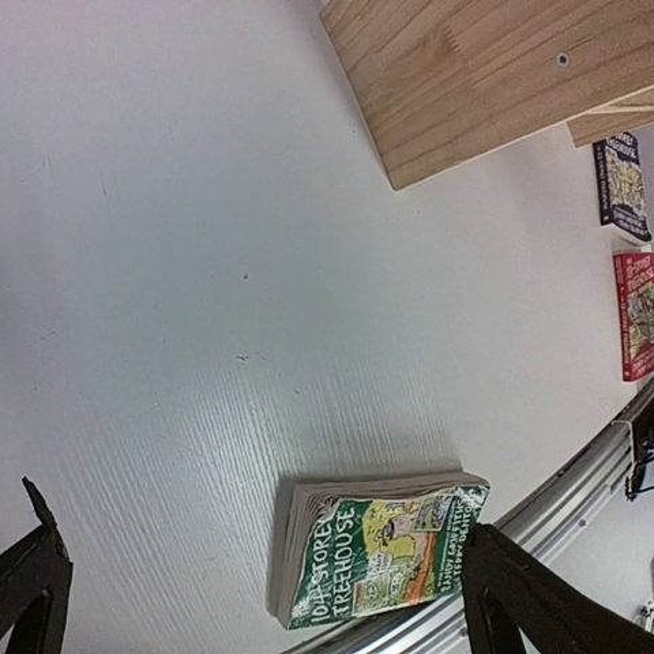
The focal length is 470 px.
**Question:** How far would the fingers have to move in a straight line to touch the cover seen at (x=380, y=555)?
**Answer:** 31.8 centimetres

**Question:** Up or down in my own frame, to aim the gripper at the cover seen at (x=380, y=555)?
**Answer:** down

